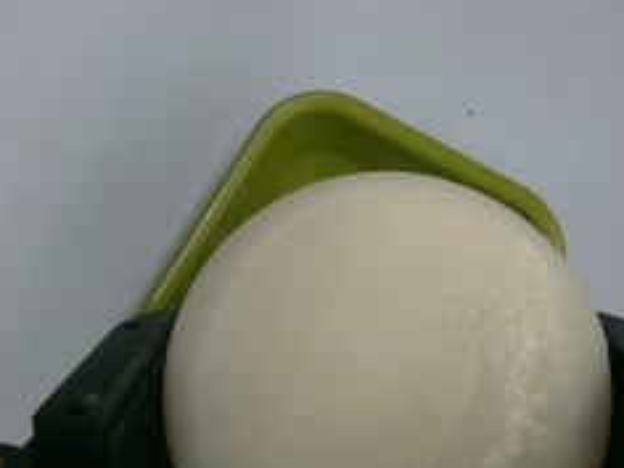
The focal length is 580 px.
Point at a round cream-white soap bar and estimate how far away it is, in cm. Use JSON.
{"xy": [390, 366], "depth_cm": 7.5}
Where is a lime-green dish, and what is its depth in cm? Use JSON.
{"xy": [323, 138], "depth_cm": 17.4}
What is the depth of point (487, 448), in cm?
7.3
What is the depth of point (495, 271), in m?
0.078
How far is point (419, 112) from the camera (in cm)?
20.3
